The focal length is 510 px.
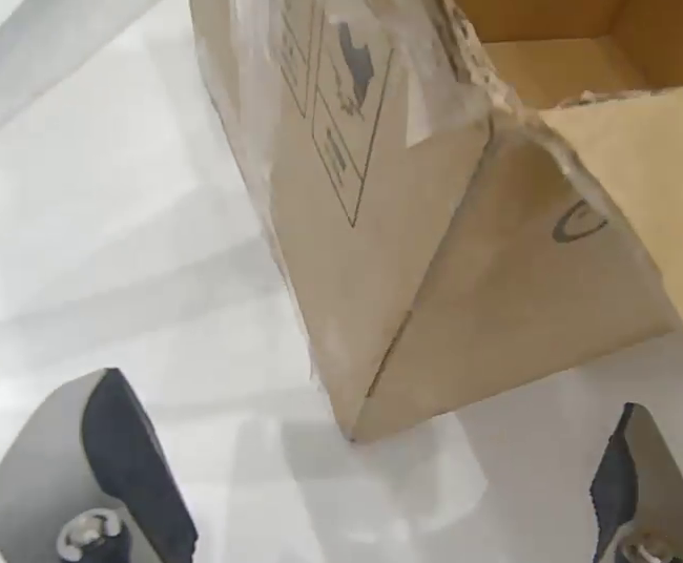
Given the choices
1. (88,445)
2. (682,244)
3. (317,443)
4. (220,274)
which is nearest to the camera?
(682,244)

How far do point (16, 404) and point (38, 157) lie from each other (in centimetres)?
13.1

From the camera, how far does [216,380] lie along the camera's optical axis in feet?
0.69

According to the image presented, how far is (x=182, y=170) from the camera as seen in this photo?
0.27 metres

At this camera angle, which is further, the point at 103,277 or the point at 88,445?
the point at 103,277

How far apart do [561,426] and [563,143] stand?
0.609 ft

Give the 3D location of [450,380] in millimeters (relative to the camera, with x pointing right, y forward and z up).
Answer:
(38, 171, -34)

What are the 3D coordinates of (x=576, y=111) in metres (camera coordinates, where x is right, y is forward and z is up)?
(0.031, 0.070, 0.023)

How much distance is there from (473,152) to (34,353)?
201 mm

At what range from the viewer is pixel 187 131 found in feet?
0.95

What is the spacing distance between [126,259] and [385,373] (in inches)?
5.92

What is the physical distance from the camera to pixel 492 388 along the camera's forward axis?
0.20 meters

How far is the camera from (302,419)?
205 millimetres

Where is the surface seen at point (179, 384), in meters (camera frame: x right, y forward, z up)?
(-0.067, 0.208, -0.043)

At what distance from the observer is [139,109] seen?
0.29 meters

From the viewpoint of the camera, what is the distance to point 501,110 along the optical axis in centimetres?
7.4

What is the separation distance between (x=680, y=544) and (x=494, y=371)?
0.11 meters

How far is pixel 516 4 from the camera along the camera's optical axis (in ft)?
1.18

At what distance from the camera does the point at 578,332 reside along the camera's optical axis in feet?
0.59

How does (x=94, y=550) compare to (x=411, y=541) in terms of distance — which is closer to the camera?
(x=94, y=550)

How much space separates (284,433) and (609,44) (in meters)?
0.38

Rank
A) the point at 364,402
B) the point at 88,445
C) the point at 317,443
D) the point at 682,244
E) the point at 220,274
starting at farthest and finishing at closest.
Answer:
the point at 220,274 > the point at 317,443 > the point at 364,402 > the point at 88,445 > the point at 682,244
